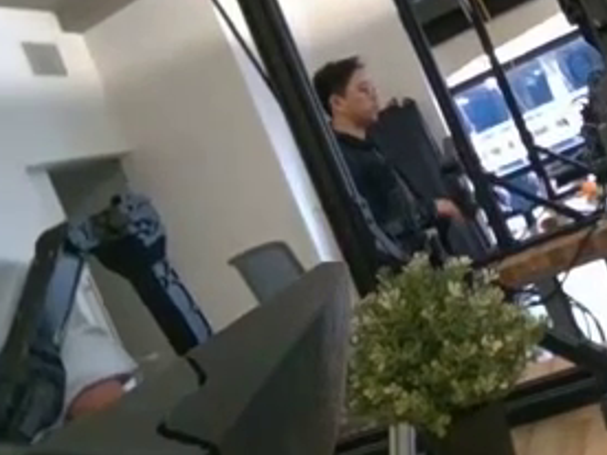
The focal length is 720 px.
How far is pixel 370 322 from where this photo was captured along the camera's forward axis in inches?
25.88

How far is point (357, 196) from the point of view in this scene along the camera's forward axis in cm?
81.3

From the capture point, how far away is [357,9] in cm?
420.1

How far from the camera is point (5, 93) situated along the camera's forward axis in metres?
4.143

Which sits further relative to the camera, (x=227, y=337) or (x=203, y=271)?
(x=203, y=271)

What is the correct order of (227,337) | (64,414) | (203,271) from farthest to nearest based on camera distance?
(203,271) > (64,414) > (227,337)

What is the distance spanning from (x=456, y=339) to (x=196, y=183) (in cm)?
378.6

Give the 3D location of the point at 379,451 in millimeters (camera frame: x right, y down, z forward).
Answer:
(95, 267, 879)

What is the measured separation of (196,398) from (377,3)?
4310 mm

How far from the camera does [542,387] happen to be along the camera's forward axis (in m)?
0.782

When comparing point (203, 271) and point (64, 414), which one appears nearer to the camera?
point (64, 414)

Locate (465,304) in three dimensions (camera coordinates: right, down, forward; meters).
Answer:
(0.146, 0.069, 0.636)

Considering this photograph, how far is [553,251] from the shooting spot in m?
1.760

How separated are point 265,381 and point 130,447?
0.55 inches

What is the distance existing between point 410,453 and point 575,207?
1.322 m

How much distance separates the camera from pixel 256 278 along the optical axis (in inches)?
111.30

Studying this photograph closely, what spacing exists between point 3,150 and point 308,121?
11.634 ft

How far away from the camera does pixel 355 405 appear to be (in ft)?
2.175

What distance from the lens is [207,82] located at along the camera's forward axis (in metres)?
4.248

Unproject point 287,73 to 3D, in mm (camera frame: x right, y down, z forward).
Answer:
(-15, -173, 813)

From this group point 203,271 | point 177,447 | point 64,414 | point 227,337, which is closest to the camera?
point 177,447

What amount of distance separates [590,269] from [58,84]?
3520 mm
